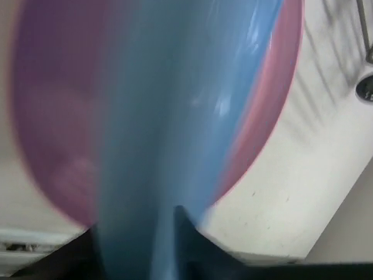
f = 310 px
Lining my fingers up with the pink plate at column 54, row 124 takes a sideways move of 4.5 cm left.
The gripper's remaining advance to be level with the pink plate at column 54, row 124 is 3.4 cm.
